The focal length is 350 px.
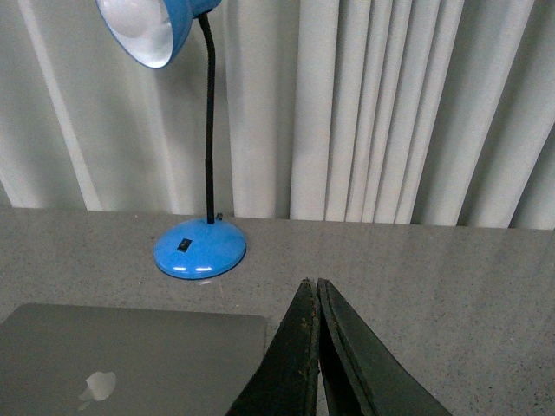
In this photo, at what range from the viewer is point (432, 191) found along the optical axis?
0.606 meters

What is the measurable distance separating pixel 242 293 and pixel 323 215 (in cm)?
22.3

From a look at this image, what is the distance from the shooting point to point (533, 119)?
0.497 meters

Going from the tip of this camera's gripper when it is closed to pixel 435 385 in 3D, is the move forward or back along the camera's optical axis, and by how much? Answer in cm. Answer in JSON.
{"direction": "forward", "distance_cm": 24.9}

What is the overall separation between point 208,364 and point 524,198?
576mm

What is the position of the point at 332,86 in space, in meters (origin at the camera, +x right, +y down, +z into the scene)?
(0.076, -0.175, 0.477)

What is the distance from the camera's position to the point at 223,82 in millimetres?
508

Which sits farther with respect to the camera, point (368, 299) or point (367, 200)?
point (367, 200)

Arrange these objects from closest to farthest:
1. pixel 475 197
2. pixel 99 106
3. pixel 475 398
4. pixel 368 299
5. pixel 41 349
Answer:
pixel 475 398
pixel 41 349
pixel 368 299
pixel 99 106
pixel 475 197

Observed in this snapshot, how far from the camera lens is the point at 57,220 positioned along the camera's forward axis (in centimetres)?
60.4

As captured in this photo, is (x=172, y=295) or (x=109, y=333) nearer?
(x=109, y=333)

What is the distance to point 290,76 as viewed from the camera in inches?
20.33

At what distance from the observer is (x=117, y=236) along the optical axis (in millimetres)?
565

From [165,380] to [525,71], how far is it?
2.014ft

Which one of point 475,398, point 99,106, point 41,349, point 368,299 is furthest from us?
point 99,106

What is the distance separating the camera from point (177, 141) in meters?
0.557

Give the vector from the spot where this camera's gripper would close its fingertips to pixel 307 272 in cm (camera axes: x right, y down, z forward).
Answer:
(3.4, 6.4, 39.4)

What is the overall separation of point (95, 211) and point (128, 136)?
153mm

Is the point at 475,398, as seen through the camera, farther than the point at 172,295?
No

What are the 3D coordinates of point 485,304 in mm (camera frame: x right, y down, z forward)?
(270, 121, 446)

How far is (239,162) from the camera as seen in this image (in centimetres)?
56.5

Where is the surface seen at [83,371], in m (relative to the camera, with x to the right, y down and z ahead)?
(-0.197, 0.162, 0.347)

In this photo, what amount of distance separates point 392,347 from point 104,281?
382 mm

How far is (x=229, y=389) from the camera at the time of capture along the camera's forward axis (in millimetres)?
334

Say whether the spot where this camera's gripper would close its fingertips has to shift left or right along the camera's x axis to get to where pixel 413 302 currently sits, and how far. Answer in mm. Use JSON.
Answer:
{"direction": "right", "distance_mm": 168}

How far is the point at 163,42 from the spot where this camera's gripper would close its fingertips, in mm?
343

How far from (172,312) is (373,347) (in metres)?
0.387
